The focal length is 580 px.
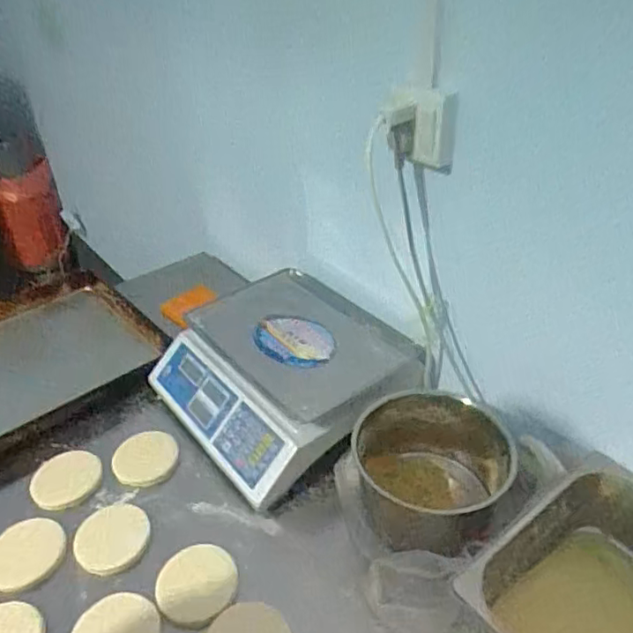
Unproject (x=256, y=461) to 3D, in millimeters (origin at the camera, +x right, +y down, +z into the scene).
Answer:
(-82, 199, 791)

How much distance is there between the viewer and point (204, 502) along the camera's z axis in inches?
31.54

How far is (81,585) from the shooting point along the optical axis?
0.704 m

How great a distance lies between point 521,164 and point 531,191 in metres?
0.055

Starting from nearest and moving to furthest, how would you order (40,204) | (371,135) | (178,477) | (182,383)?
(371,135) < (178,477) < (182,383) < (40,204)

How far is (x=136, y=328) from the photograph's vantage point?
113.8 centimetres

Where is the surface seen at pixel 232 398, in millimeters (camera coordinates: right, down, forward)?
(-125, 122, 856)

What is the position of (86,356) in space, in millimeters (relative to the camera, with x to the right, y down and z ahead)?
(-464, 81, 1165)

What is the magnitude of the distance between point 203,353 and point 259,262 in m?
0.434

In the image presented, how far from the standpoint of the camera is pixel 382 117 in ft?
2.046

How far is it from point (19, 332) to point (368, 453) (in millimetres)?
793

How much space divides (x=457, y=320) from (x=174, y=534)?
491mm

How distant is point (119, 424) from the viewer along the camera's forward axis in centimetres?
95.1

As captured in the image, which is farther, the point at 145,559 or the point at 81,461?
the point at 81,461

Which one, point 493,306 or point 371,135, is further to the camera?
point 493,306

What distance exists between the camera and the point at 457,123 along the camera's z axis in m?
0.654

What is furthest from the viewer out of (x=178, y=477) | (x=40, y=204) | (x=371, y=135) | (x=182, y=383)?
(x=40, y=204)

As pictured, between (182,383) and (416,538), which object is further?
(182,383)

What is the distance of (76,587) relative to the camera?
0.702 meters

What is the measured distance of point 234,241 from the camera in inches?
50.18

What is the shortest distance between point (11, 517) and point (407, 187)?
0.712m

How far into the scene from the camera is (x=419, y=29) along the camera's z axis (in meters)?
0.436

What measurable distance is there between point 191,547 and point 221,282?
76.5 centimetres
